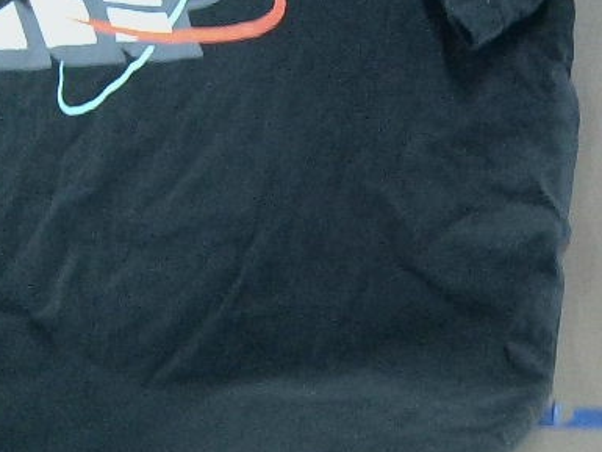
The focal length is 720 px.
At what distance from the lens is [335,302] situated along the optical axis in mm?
393

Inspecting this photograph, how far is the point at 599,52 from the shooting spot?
356mm

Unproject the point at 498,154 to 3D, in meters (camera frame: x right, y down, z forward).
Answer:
(0.101, -0.037, 0.366)

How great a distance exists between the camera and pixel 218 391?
1.359 ft

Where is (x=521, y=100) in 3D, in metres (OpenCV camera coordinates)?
(0.113, -0.064, 0.364)

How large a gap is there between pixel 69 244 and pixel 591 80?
31.5 centimetres

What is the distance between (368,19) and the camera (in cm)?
39.7

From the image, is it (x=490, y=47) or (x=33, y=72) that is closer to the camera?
(x=490, y=47)

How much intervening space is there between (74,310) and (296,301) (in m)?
0.140

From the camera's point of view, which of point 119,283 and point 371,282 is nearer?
point 371,282

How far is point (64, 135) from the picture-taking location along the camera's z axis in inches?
18.21

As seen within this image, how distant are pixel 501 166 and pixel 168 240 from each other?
0.192 m

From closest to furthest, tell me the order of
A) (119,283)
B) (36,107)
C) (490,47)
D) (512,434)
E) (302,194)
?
(512,434) → (490,47) → (302,194) → (119,283) → (36,107)

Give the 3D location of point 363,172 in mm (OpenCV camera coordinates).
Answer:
(34, -29, 391)

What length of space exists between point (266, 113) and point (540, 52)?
0.152 meters

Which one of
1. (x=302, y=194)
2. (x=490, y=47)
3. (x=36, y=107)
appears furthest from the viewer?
(x=36, y=107)

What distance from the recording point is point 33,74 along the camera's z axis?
0.472 metres

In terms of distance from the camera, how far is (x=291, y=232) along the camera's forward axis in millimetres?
403

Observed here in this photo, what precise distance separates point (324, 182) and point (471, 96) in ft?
0.299

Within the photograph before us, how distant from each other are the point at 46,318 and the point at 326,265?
18.1 cm

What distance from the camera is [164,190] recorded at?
42.8 cm

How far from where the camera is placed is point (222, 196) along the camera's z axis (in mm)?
417

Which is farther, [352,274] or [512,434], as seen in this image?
[352,274]
